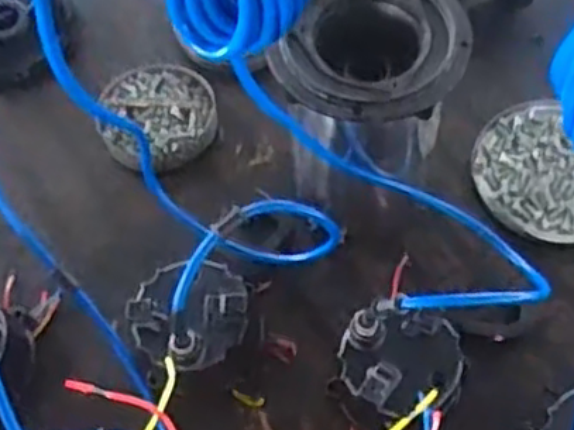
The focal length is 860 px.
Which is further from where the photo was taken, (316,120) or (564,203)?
(564,203)

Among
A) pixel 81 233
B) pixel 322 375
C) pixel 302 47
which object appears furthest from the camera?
pixel 81 233

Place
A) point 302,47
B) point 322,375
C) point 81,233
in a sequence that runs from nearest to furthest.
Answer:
point 302,47 < point 322,375 < point 81,233

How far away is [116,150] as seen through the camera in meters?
0.787

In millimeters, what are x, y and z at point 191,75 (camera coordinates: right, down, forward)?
(-87, -128, 813)

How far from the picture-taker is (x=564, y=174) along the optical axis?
2.446ft

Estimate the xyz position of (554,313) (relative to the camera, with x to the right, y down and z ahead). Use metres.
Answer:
(0.217, 0.080, 0.675)

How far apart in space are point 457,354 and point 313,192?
0.621 ft

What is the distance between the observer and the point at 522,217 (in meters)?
0.730

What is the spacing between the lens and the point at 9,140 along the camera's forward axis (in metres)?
0.826

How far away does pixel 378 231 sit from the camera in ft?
2.378

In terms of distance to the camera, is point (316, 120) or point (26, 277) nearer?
point (316, 120)

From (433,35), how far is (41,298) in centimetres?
38.1

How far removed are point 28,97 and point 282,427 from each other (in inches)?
16.41

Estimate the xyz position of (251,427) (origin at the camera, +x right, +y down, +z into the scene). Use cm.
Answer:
(-2.7, 16.5, 65.4)

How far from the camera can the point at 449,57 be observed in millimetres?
600

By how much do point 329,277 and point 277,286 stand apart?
4.5cm

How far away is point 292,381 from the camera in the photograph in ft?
2.228

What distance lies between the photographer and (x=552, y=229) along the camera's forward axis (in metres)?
0.722

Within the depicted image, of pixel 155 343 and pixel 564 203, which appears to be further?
pixel 564 203

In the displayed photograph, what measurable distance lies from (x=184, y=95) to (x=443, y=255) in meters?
0.280

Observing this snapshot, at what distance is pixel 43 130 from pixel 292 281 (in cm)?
29.6

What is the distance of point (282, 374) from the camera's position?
68.1 cm
